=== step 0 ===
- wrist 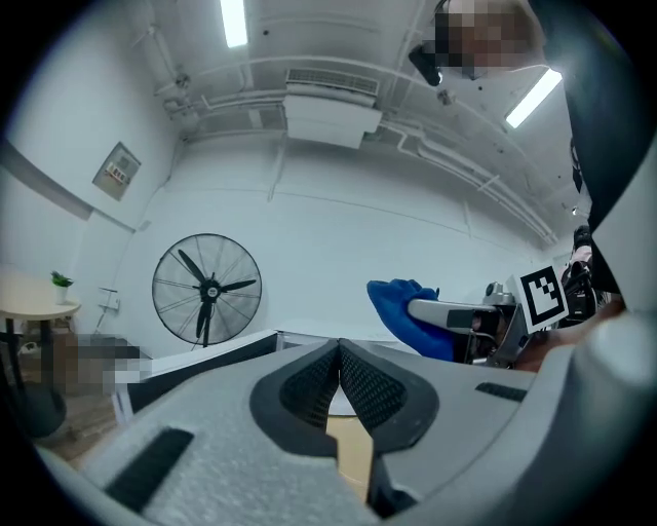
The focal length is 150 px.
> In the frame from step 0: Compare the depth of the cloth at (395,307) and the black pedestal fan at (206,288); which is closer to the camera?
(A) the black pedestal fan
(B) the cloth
B
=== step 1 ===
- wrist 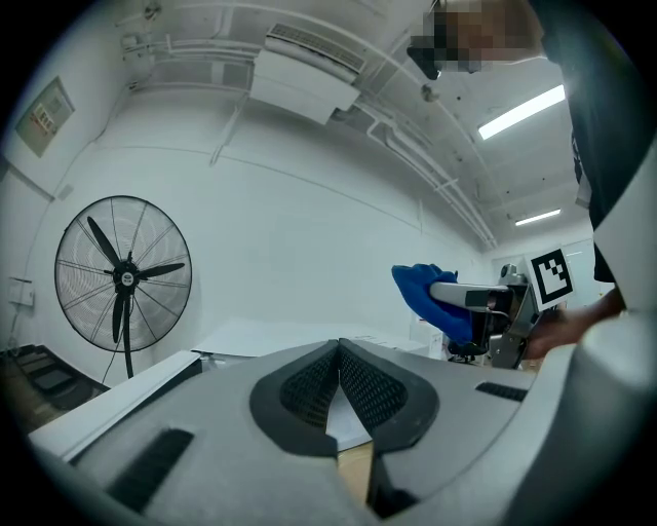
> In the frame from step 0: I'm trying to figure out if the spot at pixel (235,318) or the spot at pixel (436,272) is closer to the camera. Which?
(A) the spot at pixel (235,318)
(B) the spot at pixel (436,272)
A
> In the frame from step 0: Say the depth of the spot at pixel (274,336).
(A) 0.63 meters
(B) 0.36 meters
B
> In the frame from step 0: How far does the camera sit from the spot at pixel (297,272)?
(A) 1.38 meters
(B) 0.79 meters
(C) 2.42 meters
A
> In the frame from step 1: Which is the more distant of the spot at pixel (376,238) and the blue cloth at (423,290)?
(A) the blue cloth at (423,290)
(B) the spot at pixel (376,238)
B
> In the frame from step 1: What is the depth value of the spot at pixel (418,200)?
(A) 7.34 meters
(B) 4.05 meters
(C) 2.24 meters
C
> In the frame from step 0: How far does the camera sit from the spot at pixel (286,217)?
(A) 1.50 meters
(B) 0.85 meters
A
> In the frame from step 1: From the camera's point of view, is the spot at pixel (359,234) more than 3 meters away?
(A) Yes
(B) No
B
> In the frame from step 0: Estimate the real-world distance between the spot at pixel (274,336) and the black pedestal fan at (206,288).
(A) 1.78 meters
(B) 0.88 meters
B
